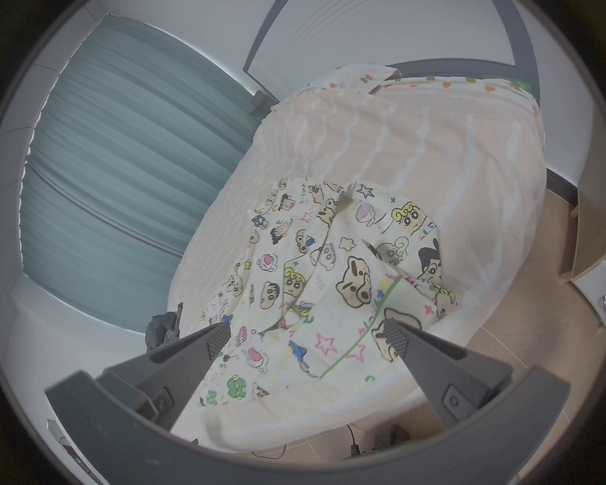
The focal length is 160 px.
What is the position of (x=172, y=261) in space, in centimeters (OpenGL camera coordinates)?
(-142.8, -21.1, -149.8)

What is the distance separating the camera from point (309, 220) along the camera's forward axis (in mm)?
291

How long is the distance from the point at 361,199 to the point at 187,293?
936 mm

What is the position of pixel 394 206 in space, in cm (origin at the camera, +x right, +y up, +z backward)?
(11.3, 4.5, -18.4)

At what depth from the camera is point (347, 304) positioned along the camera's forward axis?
158 mm

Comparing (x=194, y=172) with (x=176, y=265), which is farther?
(x=176, y=265)

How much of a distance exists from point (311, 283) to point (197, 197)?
1.618 m

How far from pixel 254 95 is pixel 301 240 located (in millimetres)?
1559

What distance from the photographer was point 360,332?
146 millimetres

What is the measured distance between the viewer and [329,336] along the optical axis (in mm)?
161

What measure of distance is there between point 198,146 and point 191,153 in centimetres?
9.0

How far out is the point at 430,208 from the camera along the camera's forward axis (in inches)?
6.45

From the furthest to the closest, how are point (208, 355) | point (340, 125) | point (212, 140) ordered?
point (212, 140), point (340, 125), point (208, 355)

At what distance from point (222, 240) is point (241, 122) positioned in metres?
1.333

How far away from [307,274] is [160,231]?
179.4cm

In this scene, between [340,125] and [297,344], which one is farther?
[340,125]

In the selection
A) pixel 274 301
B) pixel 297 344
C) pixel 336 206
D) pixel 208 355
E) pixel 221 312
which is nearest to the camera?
pixel 208 355

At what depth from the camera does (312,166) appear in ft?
1.143

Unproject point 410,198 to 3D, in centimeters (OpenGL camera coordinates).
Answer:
(14.1, 5.8, -18.6)

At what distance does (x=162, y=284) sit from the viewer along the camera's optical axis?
1.510 m

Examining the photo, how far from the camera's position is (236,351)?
262 mm

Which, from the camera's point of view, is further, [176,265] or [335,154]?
[176,265]

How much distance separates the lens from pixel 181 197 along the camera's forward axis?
1.303 metres
